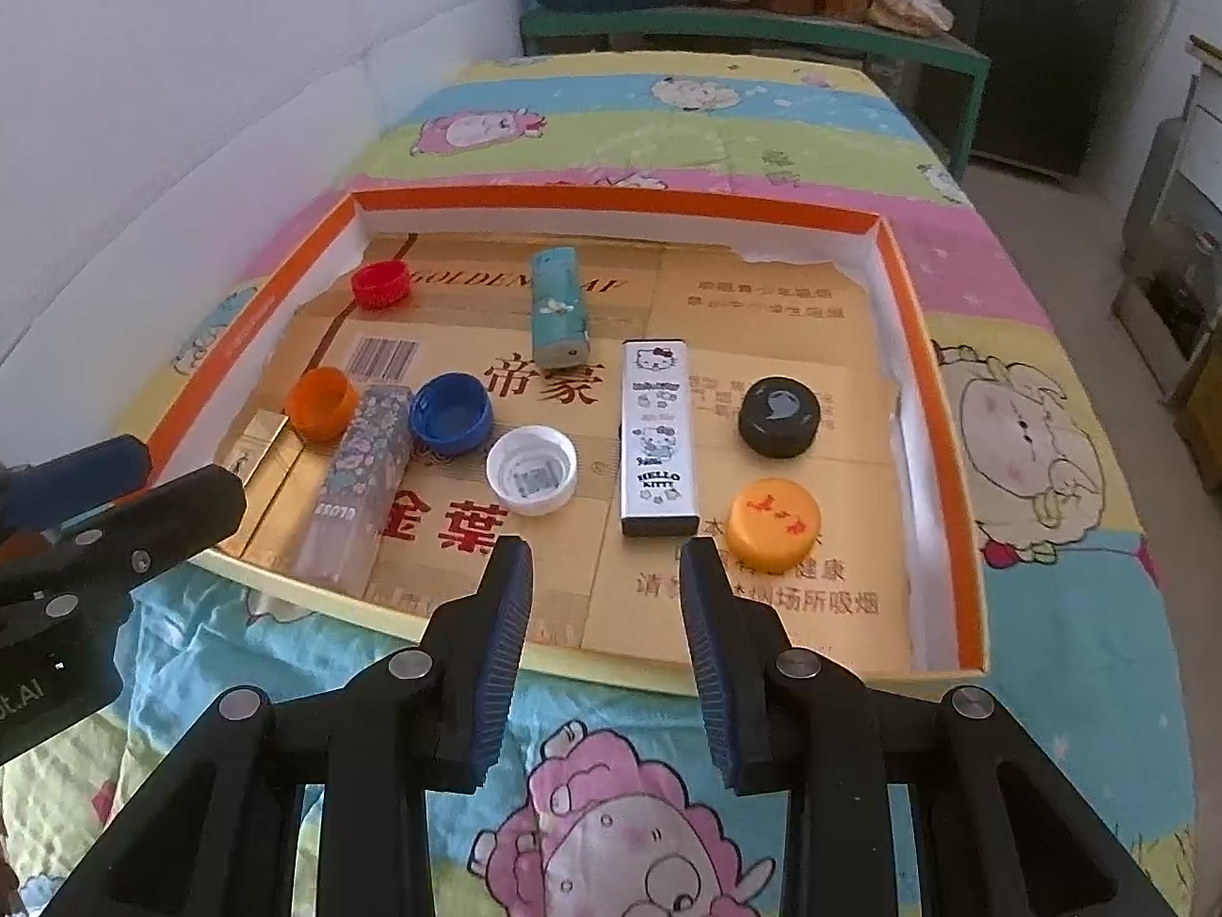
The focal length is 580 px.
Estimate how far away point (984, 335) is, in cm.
24.9
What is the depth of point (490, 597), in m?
0.096
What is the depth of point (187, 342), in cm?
27.7
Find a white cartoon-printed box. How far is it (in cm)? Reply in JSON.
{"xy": [660, 440], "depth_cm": 19.5}
